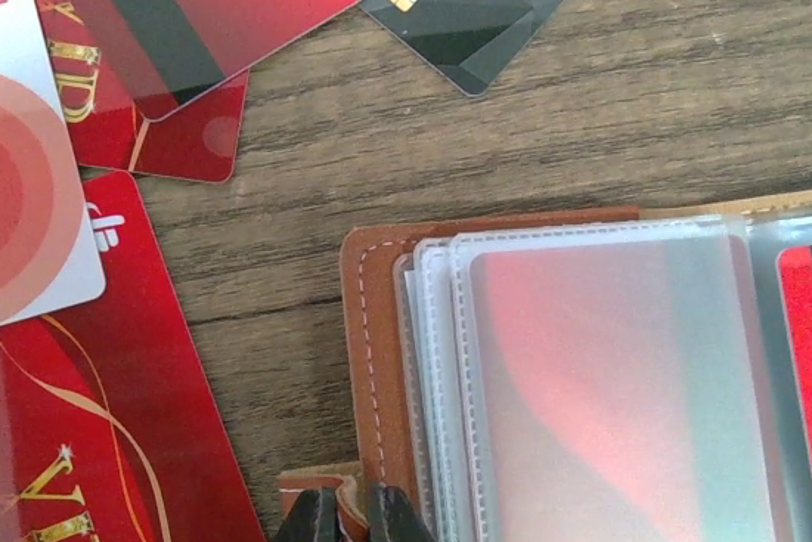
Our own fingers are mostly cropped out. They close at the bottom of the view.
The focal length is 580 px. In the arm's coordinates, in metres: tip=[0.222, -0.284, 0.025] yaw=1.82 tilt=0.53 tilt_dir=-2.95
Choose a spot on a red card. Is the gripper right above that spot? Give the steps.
Red card: pixel (76, 507)
Where the gripper would land: (351, 501)
Offset right in the image ≈ -0.053 m
Offset up in the image ≈ 0.000 m
Image right, in the arm's axes = (cos(yaw), sin(yaw)) = (cos(1.82), sin(1.82)) = (-0.247, 0.969)
Image up, in the arm's axes = (-sin(yaw), cos(yaw)) = (-0.969, -0.247)
Move = offset right · image right + offset up · image up = -0.053 · (-0.247, 0.969) + 0.000 · (-0.969, -0.247) = (0.013, -0.051) m
Target = tip + move = (0.222, -0.284) + (0.013, -0.051) = (0.235, -0.335) m
Length of the move = √(0.013² + (-0.051)²) = 0.053 m
Lined up (within 0.02 m)? 0.053 ≥ 0.02, so no
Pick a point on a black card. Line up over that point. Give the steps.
Black card: pixel (467, 11)
Where the gripper would land: (351, 501)
Offset right in the image ≈ 0.025 m
Offset up in the image ≈ 0.099 m
Image right, in the arm's axes = (cos(yaw), sin(yaw)) = (cos(1.82), sin(1.82)) = (-0.247, 0.969)
Image up, in the arm's axes = (-sin(yaw), cos(yaw)) = (-0.969, -0.247)
Move = offset right · image right + offset up · image up = 0.025 · (-0.247, 0.969) + 0.099 · (-0.969, -0.247) = (-0.102, 0.000) m
Target = tip + move = (0.222, -0.284) + (-0.102, 0.000) = (0.120, -0.284) m
Length of the move = √((-0.102)² + 0.000²) = 0.102 m
Lined up before the move (within 0.02 m)? 0.102 ≥ 0.02, so no
